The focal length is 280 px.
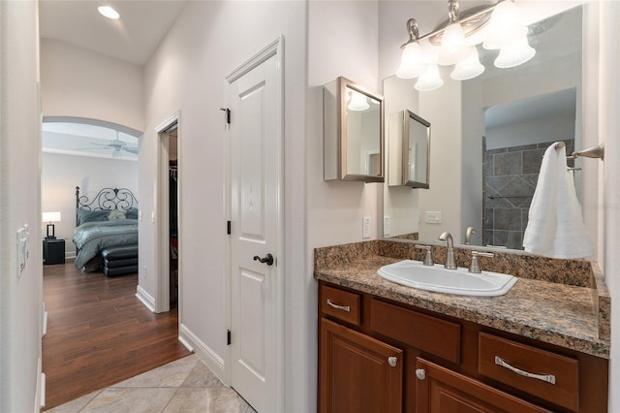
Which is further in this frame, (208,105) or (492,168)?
(208,105)

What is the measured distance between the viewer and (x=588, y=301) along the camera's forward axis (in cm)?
96

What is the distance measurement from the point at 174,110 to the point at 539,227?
3.03 metres

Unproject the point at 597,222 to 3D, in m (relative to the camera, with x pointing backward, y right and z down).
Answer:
(-1.10, 1.13, 0.06)

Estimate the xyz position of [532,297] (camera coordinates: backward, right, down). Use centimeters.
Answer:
(-102, 81, 33)

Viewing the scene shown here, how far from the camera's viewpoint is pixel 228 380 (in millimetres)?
1953

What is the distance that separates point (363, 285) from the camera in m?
1.20

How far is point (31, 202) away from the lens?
4.32 feet

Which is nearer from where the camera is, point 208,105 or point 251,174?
point 251,174

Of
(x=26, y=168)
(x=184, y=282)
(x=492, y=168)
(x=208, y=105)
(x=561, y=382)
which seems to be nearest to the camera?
(x=561, y=382)

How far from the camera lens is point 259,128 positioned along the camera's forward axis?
5.57 feet

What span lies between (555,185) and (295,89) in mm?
1156

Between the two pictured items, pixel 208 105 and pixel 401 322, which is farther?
pixel 208 105

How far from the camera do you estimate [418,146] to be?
166 cm

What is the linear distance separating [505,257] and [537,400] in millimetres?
657

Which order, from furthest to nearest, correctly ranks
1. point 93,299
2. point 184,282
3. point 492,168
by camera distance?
point 93,299 > point 184,282 > point 492,168

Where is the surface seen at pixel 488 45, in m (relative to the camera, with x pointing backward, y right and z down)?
(-1.33, 0.85, -0.77)

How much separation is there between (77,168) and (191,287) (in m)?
6.55

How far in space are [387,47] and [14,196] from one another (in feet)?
6.16

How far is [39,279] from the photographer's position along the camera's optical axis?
2.01 meters

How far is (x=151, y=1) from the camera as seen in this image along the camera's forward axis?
249 cm

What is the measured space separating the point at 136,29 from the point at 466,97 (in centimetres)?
322

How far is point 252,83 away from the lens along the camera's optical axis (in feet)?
5.76
